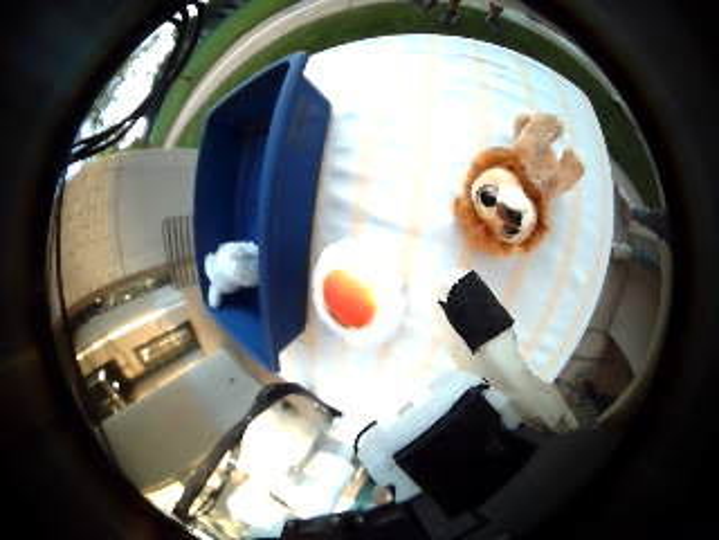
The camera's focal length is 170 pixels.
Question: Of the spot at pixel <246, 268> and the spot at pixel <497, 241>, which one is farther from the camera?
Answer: spot at pixel <246, 268>

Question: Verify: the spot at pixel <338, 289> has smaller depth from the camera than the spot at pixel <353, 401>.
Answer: Yep.

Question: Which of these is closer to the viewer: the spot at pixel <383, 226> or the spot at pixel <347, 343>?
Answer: spot at pixel <383, 226>

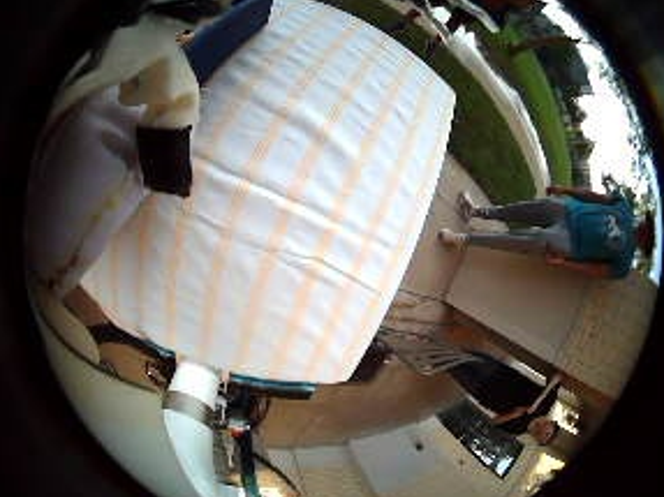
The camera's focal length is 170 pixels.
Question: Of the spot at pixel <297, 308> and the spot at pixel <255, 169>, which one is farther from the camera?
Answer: spot at pixel <297, 308>

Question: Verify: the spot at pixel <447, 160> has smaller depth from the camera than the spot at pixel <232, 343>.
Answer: Nope.

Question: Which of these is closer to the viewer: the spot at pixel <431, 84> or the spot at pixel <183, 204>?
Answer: spot at pixel <183, 204>

